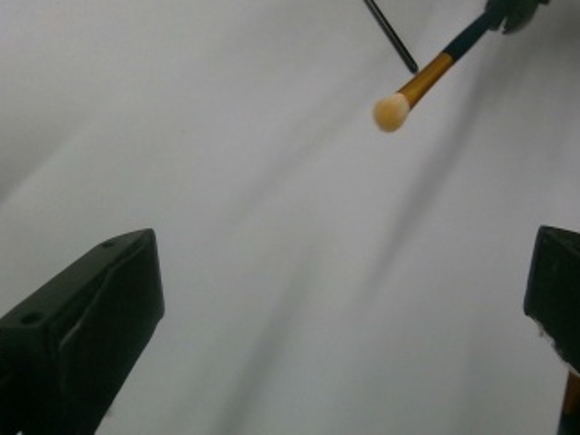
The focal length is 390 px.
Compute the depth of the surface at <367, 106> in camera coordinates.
around 252 mm

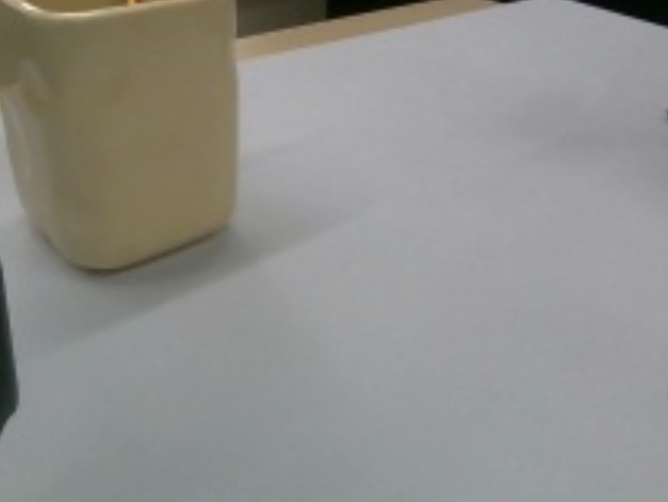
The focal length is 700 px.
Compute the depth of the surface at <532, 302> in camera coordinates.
around 293 mm

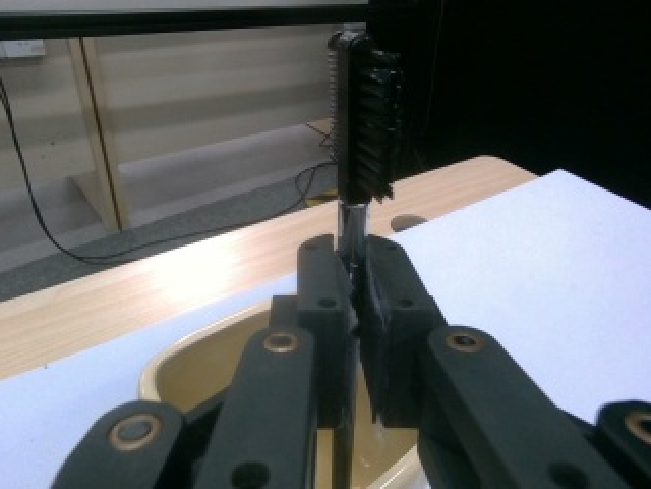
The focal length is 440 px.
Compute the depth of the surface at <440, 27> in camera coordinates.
around 1318 mm

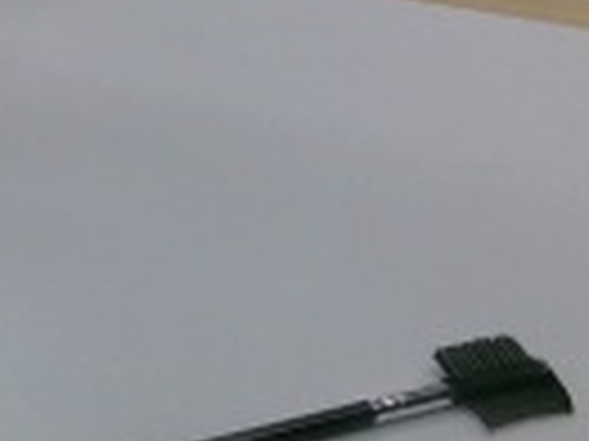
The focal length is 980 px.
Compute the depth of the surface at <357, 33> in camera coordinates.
around 452 mm

